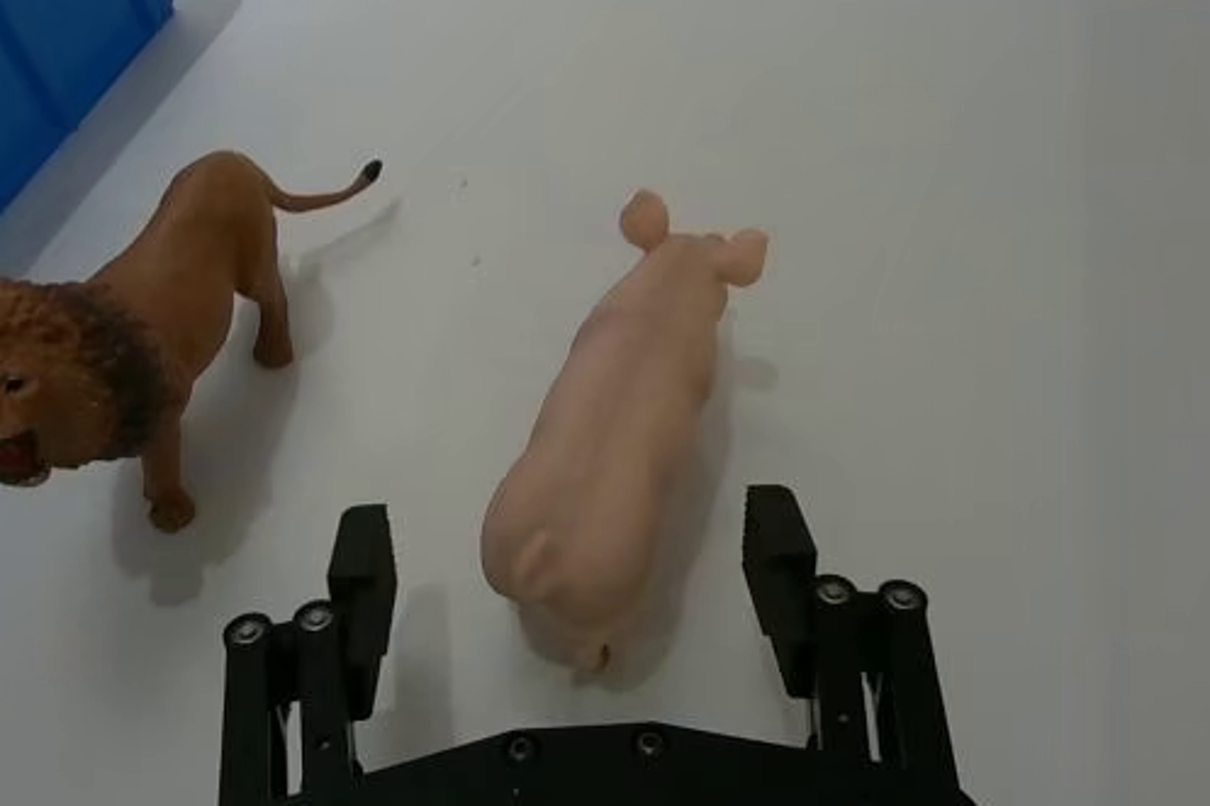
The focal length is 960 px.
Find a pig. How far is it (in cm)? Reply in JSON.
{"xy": [575, 515], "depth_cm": 15.7}
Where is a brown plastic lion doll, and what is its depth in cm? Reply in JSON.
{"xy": [62, 373], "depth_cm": 15.1}
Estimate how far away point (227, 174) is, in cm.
19.6
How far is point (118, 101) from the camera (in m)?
0.28
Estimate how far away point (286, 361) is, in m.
0.22
